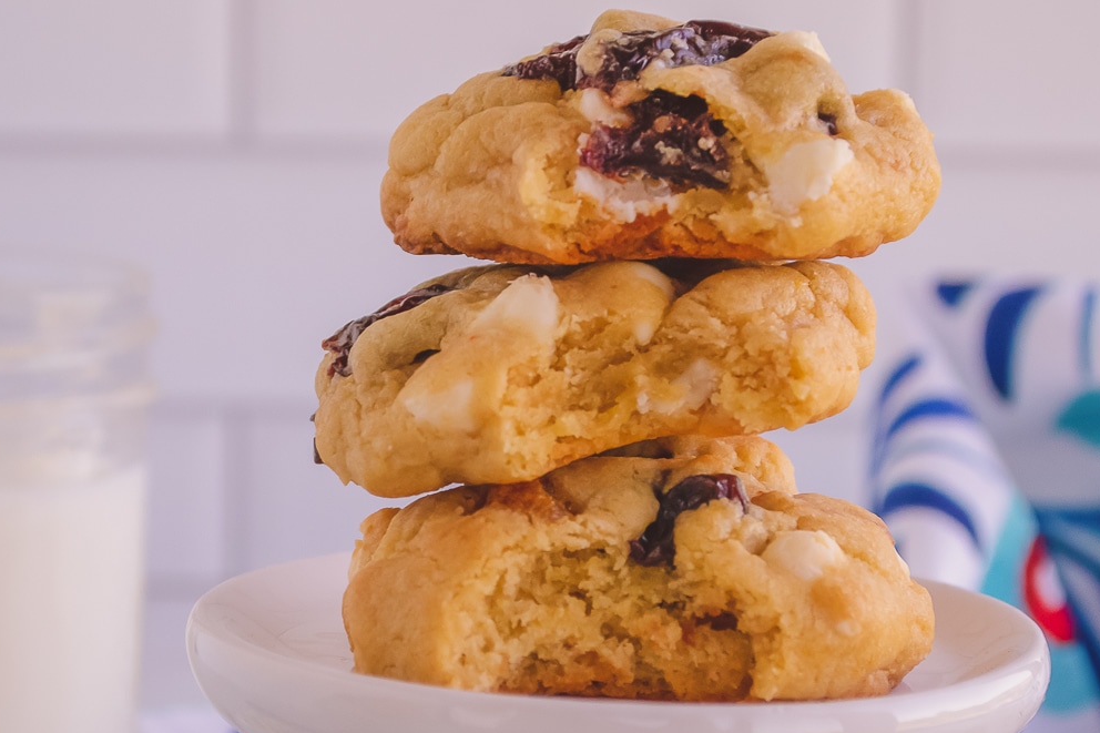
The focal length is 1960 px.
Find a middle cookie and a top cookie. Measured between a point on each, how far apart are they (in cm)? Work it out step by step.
Middle cookie: pixel (582, 364), depth ≈ 24.1 cm
Top cookie: pixel (661, 151), depth ≈ 23.7 cm
Gap in the image plane ≈ 2.7 cm
Depth gap = 24.1 − 23.7 = 0.4 cm
Straight-line distance = √(gap in the image plane² + depth gap²) = √(2.7² + 0.4²) = 2.7 cm
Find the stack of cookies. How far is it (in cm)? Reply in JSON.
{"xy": [629, 378], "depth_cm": 24.0}
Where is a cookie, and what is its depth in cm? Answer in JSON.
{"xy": [640, 584], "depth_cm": 24.2}
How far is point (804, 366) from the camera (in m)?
0.23
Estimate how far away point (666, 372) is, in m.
0.24
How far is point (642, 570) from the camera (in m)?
0.24
